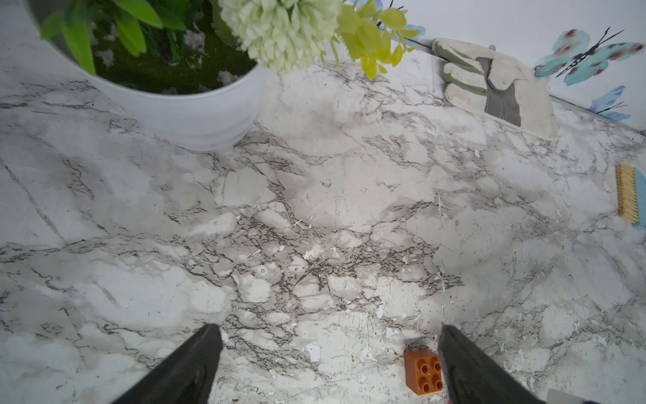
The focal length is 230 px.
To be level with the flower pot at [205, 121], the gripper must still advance 0.097 m.
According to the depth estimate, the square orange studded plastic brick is 0.236 m from the camera.
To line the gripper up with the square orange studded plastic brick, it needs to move 0.101 m to the right.
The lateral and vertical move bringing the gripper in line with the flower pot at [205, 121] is 0.081 m to the left and 0.067 m up.
